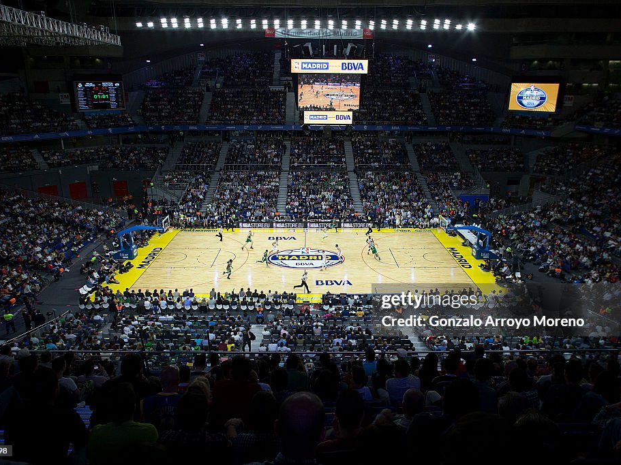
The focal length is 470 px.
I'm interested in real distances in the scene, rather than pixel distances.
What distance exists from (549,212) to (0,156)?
46159 mm

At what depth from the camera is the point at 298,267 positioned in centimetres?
3129

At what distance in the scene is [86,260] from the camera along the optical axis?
31442 millimetres

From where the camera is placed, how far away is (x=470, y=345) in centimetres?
1621

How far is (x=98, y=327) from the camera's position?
67.2ft

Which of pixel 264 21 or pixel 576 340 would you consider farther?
pixel 264 21

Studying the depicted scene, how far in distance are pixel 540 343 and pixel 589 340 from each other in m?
1.39

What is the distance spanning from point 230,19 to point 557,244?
115 ft

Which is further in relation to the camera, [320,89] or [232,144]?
[232,144]

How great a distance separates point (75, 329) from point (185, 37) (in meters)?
45.3

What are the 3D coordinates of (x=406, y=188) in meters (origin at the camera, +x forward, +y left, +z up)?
(46.18, -9.39, 4.33)

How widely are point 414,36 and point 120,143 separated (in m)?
36.1

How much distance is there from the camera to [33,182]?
138 feet

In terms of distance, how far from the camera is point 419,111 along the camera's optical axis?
53.7 meters

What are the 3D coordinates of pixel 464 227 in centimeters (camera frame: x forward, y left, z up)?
(3553, -1156, 36)

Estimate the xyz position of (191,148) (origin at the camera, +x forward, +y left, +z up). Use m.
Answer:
(52.12, 13.19, 9.39)

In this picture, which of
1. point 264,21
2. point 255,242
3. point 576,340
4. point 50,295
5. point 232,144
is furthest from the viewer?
point 232,144

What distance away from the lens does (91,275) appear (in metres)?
27.6

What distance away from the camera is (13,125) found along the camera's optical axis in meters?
42.5

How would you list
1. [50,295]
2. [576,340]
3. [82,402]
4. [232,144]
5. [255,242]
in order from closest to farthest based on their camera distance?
1. [82,402]
2. [576,340]
3. [50,295]
4. [255,242]
5. [232,144]

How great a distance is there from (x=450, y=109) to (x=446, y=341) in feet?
140

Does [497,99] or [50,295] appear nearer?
[50,295]

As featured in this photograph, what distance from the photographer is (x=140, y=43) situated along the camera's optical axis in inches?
2116
